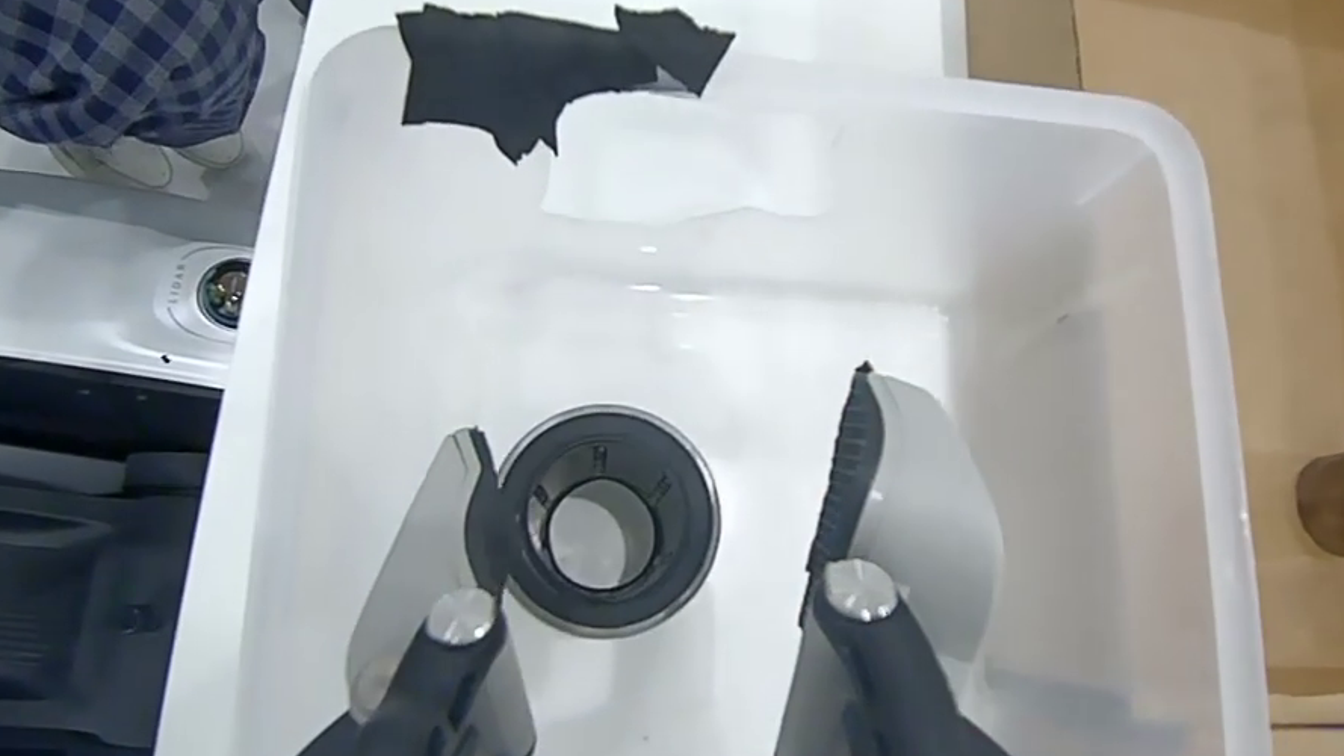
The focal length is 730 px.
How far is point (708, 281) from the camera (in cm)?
24.1
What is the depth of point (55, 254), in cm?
44.9
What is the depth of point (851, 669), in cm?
8.1
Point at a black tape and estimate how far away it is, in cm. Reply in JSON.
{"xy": [505, 76], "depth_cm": 15.0}
